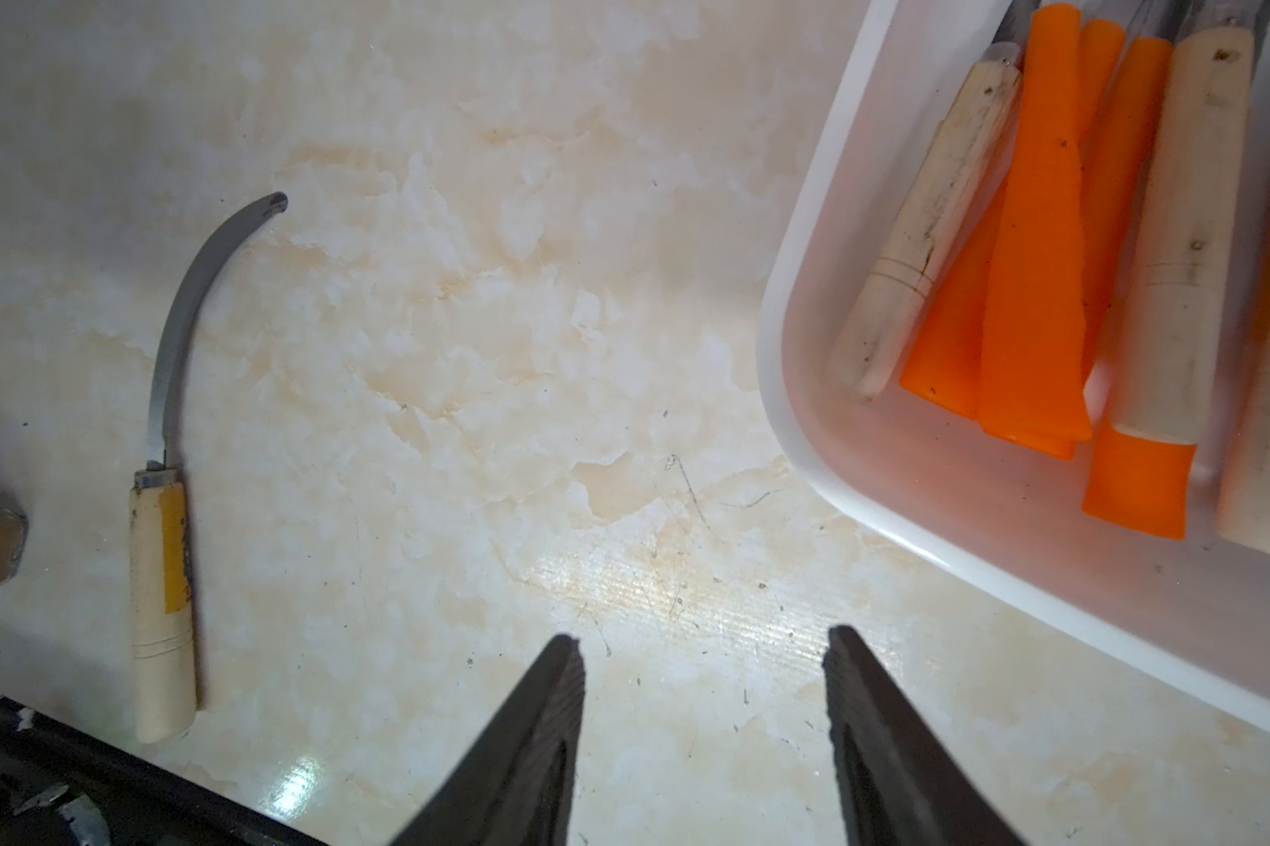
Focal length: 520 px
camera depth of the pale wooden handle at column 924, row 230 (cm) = 19.1
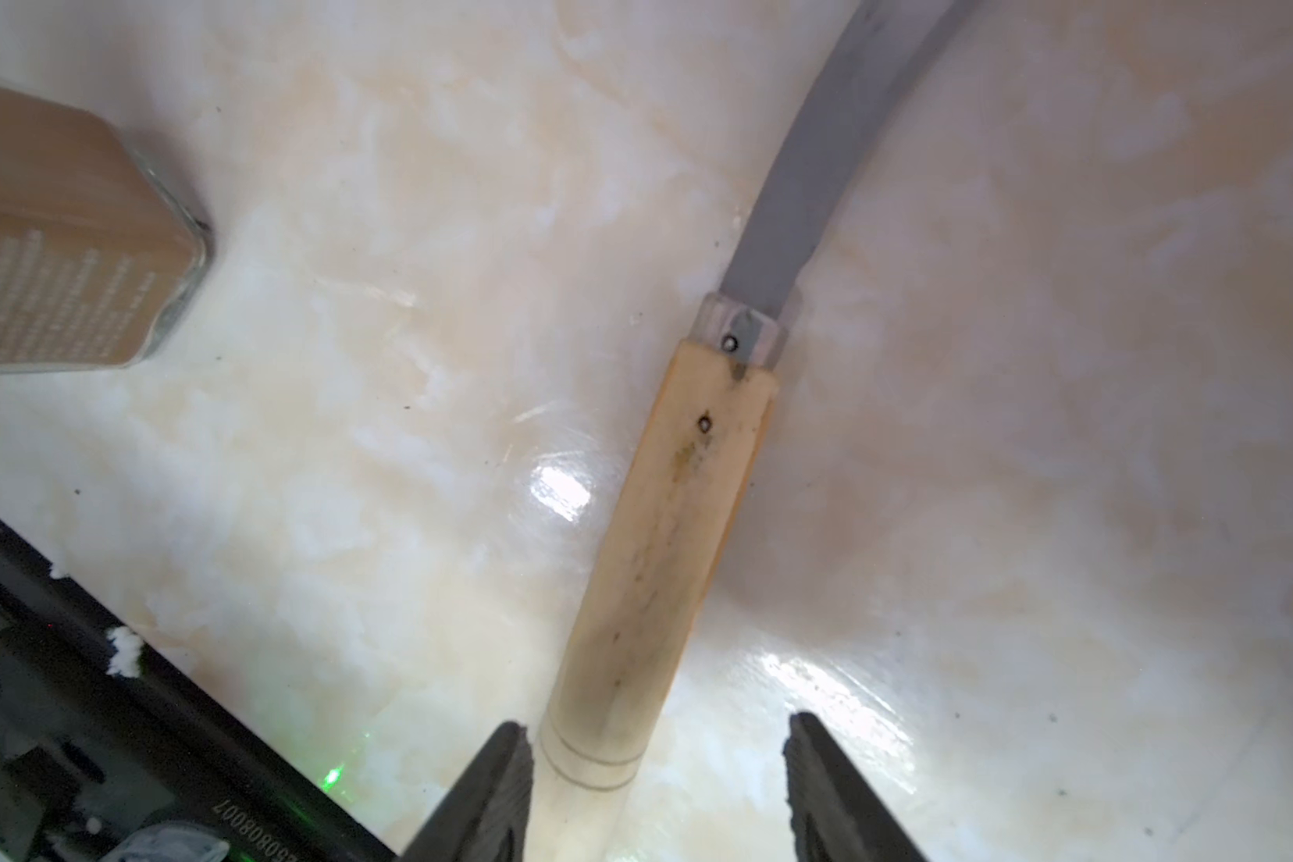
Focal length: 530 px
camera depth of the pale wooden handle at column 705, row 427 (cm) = 9.1
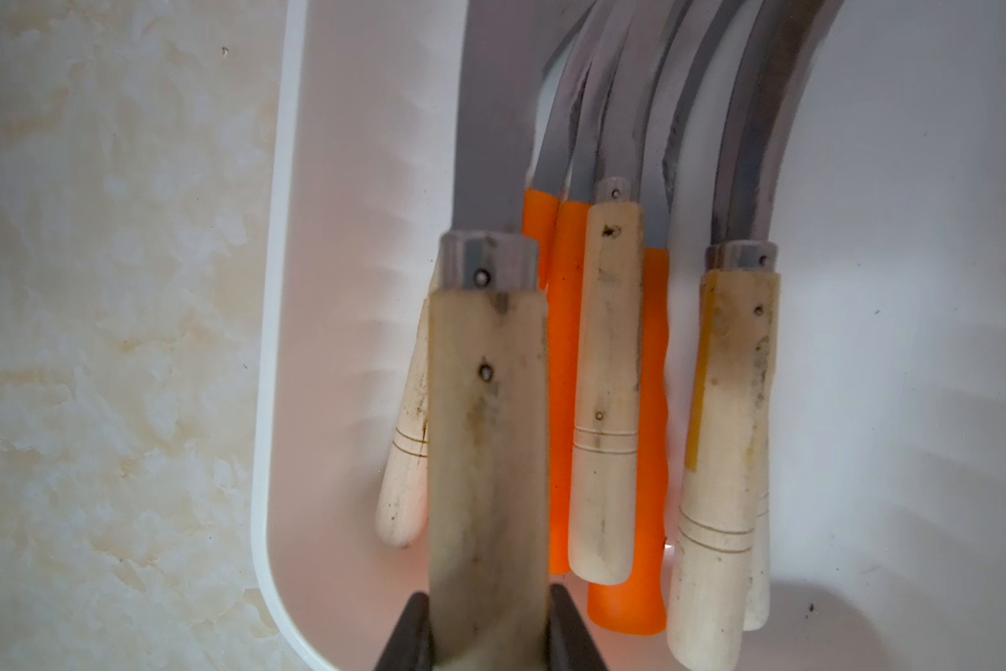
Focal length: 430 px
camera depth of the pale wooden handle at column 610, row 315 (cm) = 15.5
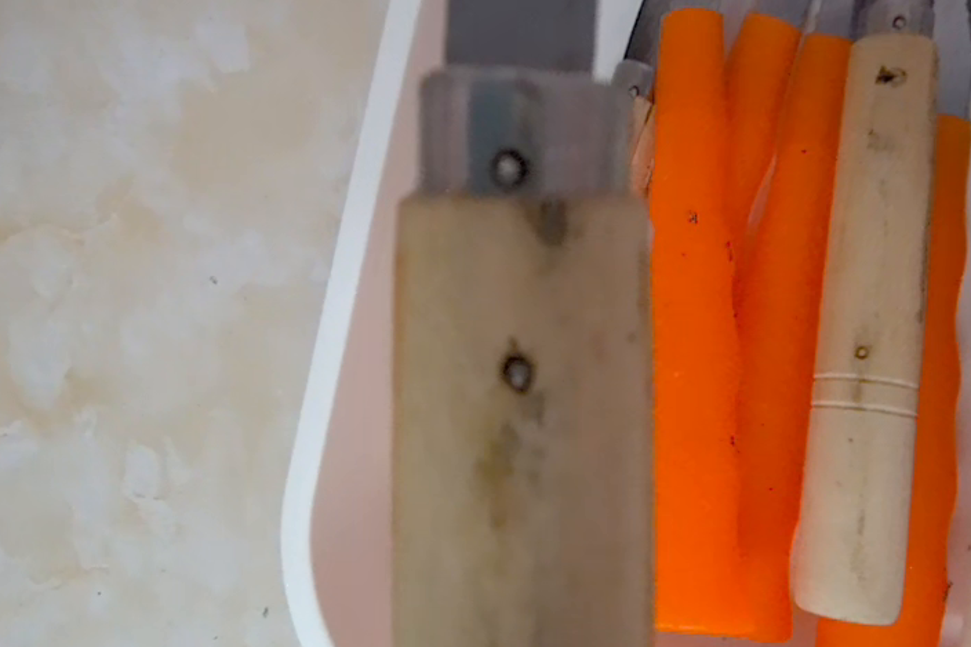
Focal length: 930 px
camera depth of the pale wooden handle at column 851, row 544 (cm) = 20.9
